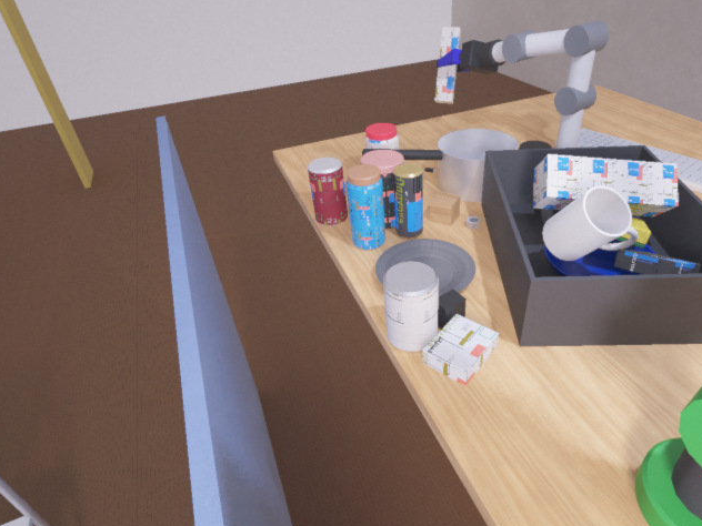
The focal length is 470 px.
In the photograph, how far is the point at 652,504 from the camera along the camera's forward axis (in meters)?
0.431

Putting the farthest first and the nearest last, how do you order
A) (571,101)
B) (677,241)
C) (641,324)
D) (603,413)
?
1. (571,101)
2. (677,241)
3. (641,324)
4. (603,413)

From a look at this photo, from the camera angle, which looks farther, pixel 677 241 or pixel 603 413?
pixel 677 241

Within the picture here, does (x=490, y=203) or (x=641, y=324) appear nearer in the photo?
(x=641, y=324)

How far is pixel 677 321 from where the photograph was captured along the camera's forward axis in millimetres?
595

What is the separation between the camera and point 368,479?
4.774ft

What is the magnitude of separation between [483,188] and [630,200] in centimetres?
28.7

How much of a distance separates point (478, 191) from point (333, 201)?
301 millimetres

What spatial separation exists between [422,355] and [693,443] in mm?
325

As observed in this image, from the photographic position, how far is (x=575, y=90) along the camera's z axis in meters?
0.896

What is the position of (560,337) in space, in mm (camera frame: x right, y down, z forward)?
(289, 103, 630)

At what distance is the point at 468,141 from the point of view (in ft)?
3.497

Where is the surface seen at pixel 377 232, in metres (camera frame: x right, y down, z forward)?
(0.048, -0.055, 0.847)

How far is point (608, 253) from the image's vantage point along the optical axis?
0.773 m

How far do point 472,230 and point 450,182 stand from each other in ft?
0.467

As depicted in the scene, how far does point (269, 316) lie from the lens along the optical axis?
2.107m

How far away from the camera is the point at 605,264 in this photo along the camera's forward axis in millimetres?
760
